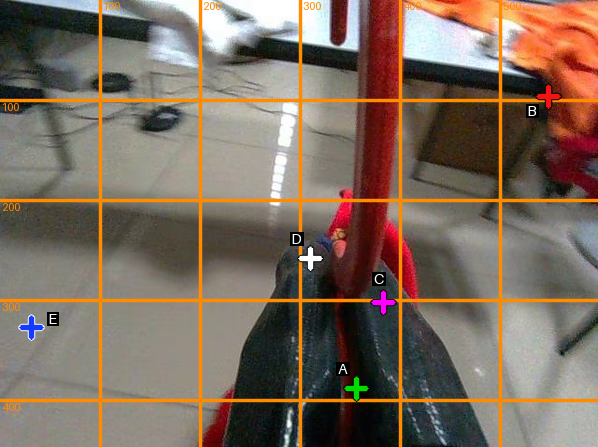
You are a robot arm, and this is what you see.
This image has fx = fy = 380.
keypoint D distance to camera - 7.8 centimetres
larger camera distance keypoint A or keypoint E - Keypoint E
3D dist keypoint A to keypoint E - 101.2 centimetres
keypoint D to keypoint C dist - 1.8 centimetres
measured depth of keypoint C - 6.6 centimetres
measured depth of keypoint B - 48.0 centimetres
